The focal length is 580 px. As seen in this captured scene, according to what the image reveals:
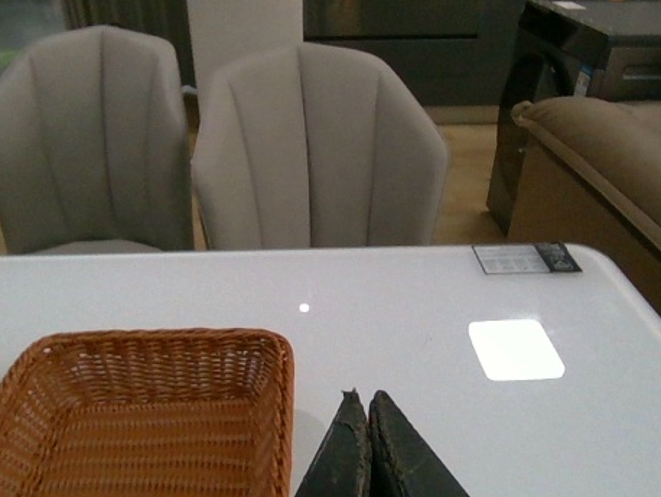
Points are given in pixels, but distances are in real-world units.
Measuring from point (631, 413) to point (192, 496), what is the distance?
0.430m

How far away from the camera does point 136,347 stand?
0.521m

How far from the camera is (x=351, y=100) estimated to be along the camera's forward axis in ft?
3.272

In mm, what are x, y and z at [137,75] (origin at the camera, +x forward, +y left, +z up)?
(1069, 356, 317)

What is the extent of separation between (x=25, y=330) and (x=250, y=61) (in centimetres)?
57.2

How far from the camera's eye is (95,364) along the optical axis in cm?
52.4

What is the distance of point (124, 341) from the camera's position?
0.520 m

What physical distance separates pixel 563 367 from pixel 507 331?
0.252 feet

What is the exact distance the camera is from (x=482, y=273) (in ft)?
2.558

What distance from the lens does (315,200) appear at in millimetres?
1040

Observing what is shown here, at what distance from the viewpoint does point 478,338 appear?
660 millimetres

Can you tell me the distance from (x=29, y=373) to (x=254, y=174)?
57.3 centimetres

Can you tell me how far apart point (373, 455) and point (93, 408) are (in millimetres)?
505

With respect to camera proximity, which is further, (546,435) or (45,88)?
(45,88)

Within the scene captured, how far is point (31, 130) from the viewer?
1.113 meters

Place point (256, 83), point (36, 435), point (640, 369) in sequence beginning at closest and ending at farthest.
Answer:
1. point (36, 435)
2. point (640, 369)
3. point (256, 83)

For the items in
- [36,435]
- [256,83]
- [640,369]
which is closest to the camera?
[36,435]

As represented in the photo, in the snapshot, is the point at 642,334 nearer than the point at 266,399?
No

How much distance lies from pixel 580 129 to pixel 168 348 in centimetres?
116.7

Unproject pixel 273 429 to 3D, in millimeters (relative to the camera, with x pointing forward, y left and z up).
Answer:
(442, 45, -142)

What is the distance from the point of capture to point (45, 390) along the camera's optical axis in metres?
0.505

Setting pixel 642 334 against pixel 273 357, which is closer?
pixel 273 357

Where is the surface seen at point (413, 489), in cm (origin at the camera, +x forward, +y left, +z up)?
(7.2, -1.1, -3.1)
